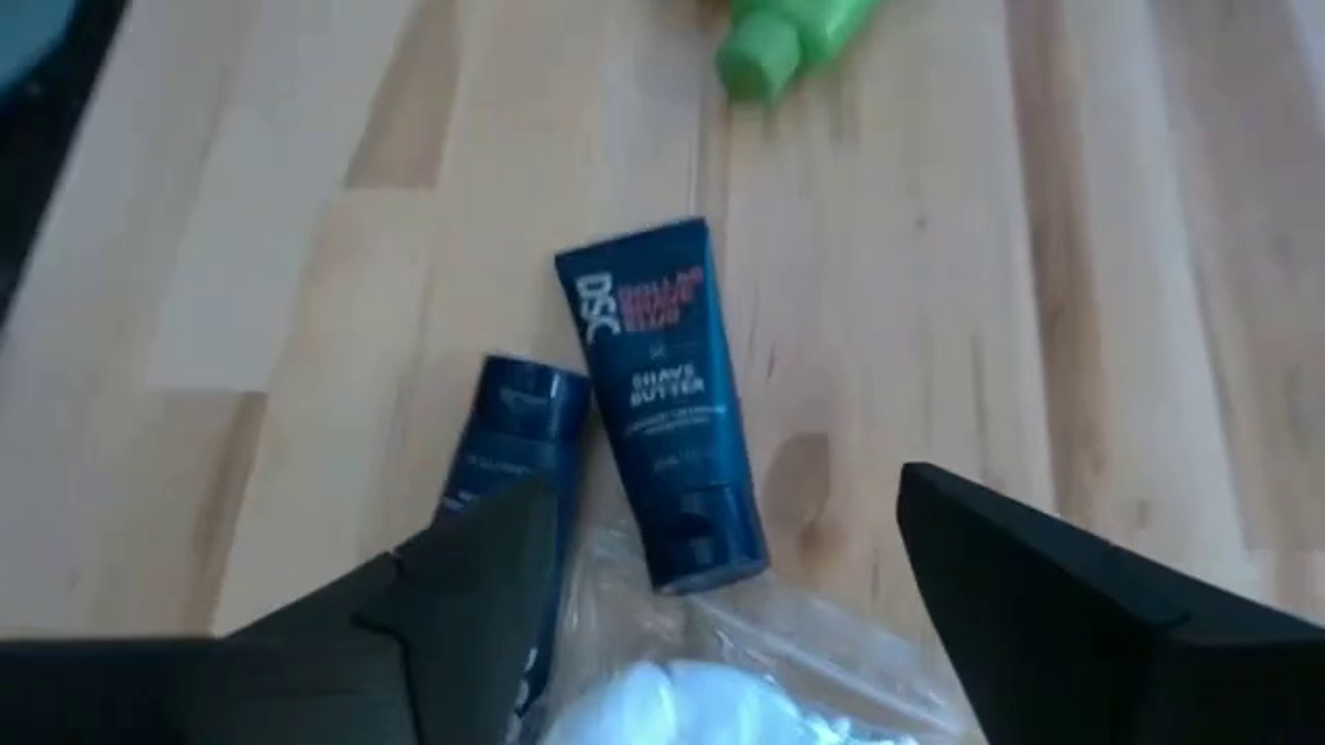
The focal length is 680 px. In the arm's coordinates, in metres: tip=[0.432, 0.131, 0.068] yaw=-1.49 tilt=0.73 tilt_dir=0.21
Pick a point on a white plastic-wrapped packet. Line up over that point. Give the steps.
White plastic-wrapped packet: at (738, 665)
Where the gripper would land: (748, 528)
Error right in the picture ~ -0.004 m
Error up in the picture ~ -0.030 m
Picture right, in the arm's axes = (cos(yaw), sin(yaw)) = (cos(-1.49), sin(-1.49)) = (0.081, -0.997)
Picture up, in the arm's axes = (-sin(yaw), cos(yaw)) = (0.997, 0.081)
Move = error right * picture right + error up * picture up = -0.004 * (0.081, -0.997) + (-0.030) * (0.997, 0.081) = (-0.030, 0.002) m
Target = tip + move = (0.432, 0.131) + (-0.030, 0.002) = (0.402, 0.133) m
Length of the move = sqrt((-0.030)**2 + 0.002**2) = 0.030 m
Lined up to begin with (within 0.02 m)? 0.030 >= 0.02, so no
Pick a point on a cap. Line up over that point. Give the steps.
Cap: at (760, 48)
Where the gripper would land: (748, 528)
Error right in the picture ~ 0.009 m
Error up in the picture ~ 0.138 m
Picture right, in the arm's axes = (cos(yaw), sin(yaw)) = (cos(-1.49), sin(-1.49)) = (0.081, -0.997)
Picture up, in the arm's axes = (-sin(yaw), cos(yaw)) = (0.997, 0.081)
Move = error right * picture right + error up * picture up = 0.009 * (0.081, -0.997) + 0.138 * (0.997, 0.081) = (0.138, 0.002) m
Target = tip + move = (0.432, 0.131) + (0.138, 0.002) = (0.570, 0.133) m
Length of the move = sqrt(0.138**2 + 0.002**2) = 0.138 m
Lined up to begin with (within 0.02 m)? 0.138 >= 0.02, so no
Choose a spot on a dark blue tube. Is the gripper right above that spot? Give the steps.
Dark blue tube: at (636, 278)
Where the gripper would land: (748, 528)
Error right in the picture ~ -0.029 m
Error up in the picture ~ 0.071 m
Picture right, in the arm's axes = (cos(yaw), sin(yaw)) = (cos(-1.49), sin(-1.49)) = (0.081, -0.997)
Picture up, in the arm's axes = (-sin(yaw), cos(yaw)) = (0.997, 0.081)
Move = error right * picture right + error up * picture up = -0.029 * (0.081, -0.997) + 0.071 * (0.997, 0.081) = (0.068, 0.035) m
Target = tip + move = (0.432, 0.131) + (0.068, 0.035) = (0.500, 0.166) m
Length of the move = sqrt(0.068**2 + 0.035**2) = 0.076 m
Lined up (within 0.02 m)? 0.076 >= 0.02, so no
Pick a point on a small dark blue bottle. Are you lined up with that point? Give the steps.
Small dark blue bottle: at (531, 396)
Where the gripper would land: (748, 528)
Error right in the picture ~ -0.051 m
Error up in the picture ~ 0.031 m
Picture right, in the arm's axes = (cos(yaw), sin(yaw)) = (cos(-1.49), sin(-1.49)) = (0.081, -0.997)
Picture up, in the arm's axes = (-sin(yaw), cos(yaw)) = (0.997, 0.081)
Move = error right * picture right + error up * picture up = -0.051 * (0.081, -0.997) + 0.031 * (0.997, 0.081) = (0.027, 0.053) m
Target = tip + move = (0.432, 0.131) + (0.027, 0.053) = (0.459, 0.184) m
Length of the move = sqrt(0.027**2 + 0.053**2) = 0.059 m
Lined up (within 0.02 m)? 0.059 >= 0.02, so no
